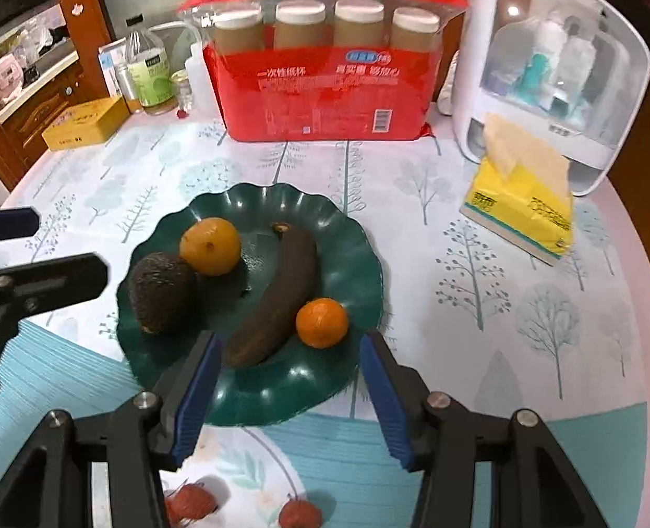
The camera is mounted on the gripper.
How far away does the point at 119,91 sit from the point where this was shot?
~19.1 inches.
Estimate depth: the point at 316,79.
~12.8 inches.
I need the actual distance from the point at 255,266 to the point at 170,156, not the on-screen one.
~9.8 inches.
Which of the two, the point at 510,160 or the point at 316,116, is further from the camera?
The point at 316,116.
What's the camera's distance to the point at 110,96?
~19.0 inches.
The point at 255,266 and the point at 170,156: which is further from the camera?
The point at 170,156.
